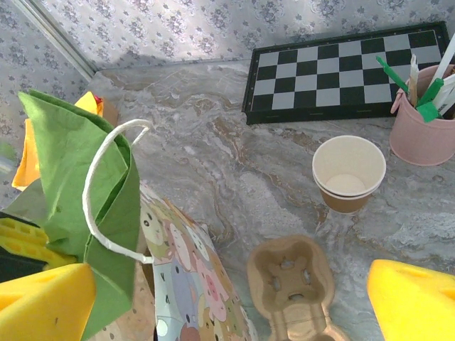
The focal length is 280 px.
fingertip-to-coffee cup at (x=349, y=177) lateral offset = 18.9 cm right
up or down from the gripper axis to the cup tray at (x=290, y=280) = Down
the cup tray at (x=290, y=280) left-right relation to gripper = Right
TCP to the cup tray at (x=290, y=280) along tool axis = 22.4 cm
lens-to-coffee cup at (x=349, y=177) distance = 43.3 cm
